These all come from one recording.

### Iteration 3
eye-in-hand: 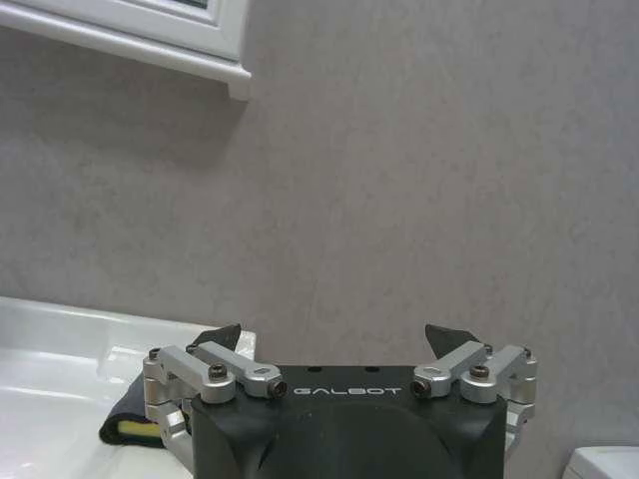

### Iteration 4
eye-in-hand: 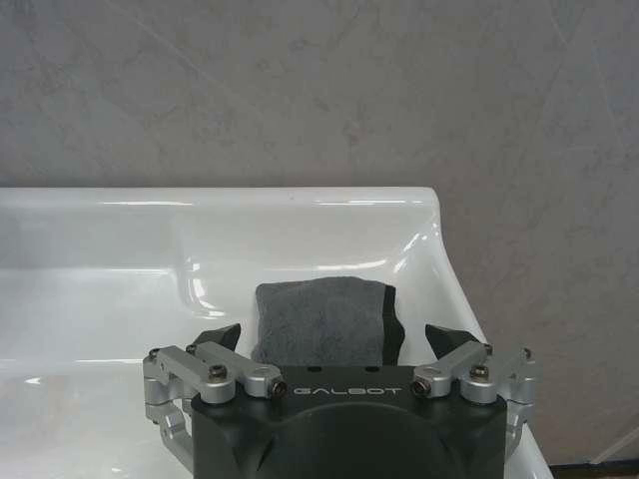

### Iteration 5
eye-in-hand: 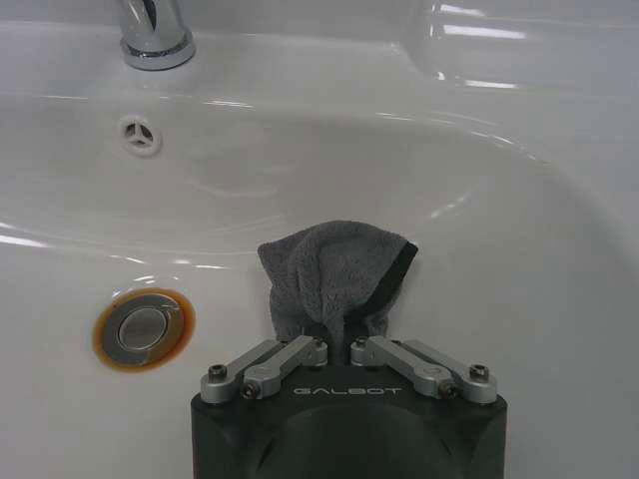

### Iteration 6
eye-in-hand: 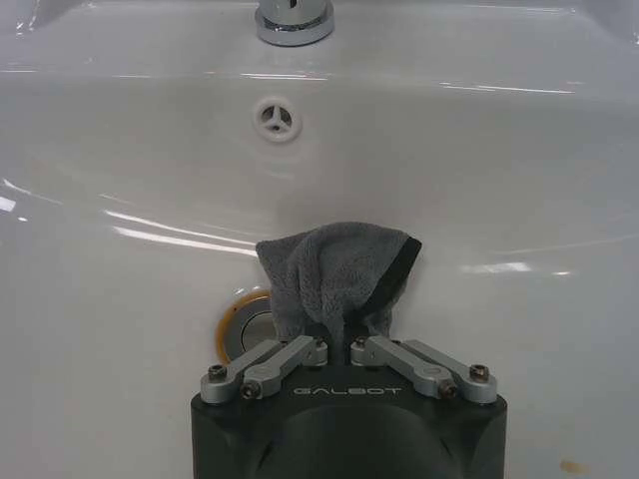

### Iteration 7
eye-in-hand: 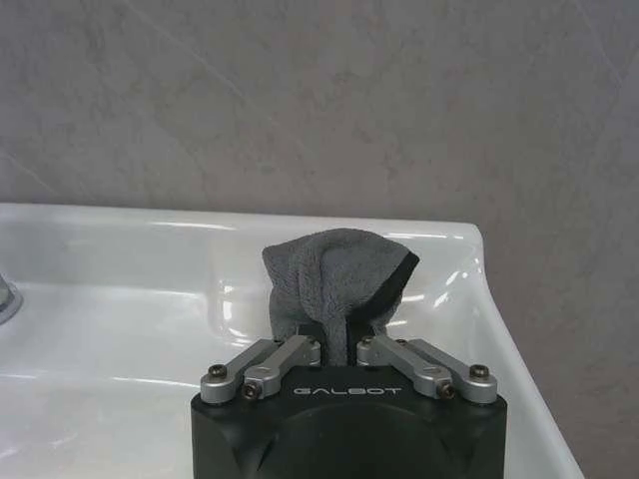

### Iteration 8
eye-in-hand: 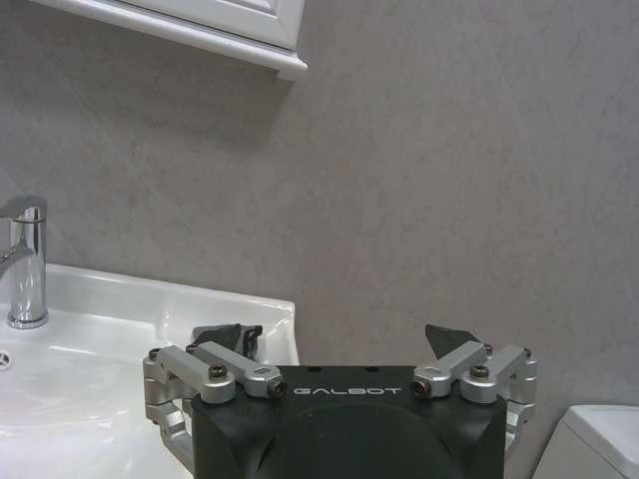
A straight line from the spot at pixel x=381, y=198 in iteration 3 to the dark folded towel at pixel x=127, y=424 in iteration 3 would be 0.477 m long.
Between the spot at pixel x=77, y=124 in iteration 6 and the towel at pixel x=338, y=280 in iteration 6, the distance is 0.194 m.
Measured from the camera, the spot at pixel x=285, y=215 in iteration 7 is 0.336 m away.
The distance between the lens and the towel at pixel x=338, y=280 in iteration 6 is 0.187 m.
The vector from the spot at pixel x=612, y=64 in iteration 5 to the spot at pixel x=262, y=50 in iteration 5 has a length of 0.242 m.
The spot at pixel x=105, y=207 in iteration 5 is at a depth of 0.289 m.
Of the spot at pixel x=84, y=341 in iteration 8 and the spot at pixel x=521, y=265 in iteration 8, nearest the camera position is the spot at pixel x=84, y=341 in iteration 8.
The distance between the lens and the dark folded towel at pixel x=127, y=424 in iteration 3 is 0.414 m.
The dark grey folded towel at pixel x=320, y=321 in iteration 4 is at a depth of 0.247 m.
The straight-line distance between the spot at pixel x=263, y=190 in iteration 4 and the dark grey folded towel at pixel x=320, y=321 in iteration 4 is 0.129 m.
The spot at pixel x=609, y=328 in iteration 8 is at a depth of 0.834 m.
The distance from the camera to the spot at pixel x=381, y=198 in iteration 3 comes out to 0.653 m.
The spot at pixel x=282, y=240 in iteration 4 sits 0.328 m from the camera.
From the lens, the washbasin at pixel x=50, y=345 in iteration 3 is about 0.570 m away.
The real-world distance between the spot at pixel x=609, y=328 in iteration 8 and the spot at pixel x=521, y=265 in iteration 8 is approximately 0.286 m.
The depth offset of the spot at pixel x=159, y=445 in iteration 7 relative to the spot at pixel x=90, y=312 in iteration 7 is -0.065 m.
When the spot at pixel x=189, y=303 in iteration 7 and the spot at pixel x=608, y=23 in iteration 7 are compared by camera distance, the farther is the spot at pixel x=189, y=303 in iteration 7.
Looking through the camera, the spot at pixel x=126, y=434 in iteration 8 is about 0.525 m away.
